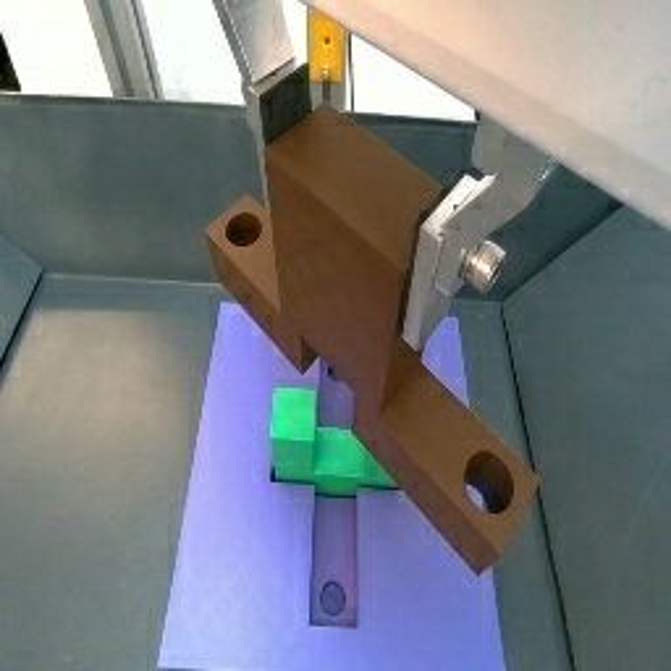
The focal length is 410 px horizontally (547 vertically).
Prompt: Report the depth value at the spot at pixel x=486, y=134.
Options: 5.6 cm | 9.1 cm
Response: 9.1 cm

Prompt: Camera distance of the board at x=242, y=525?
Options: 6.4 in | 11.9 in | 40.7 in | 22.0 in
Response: 11.9 in

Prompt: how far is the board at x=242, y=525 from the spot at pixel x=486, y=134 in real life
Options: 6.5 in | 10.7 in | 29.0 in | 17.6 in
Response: 10.7 in

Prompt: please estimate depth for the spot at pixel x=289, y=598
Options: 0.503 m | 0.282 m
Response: 0.282 m

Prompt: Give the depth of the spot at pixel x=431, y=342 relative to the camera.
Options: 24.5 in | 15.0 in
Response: 15.0 in

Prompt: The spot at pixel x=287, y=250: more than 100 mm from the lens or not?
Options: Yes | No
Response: Yes

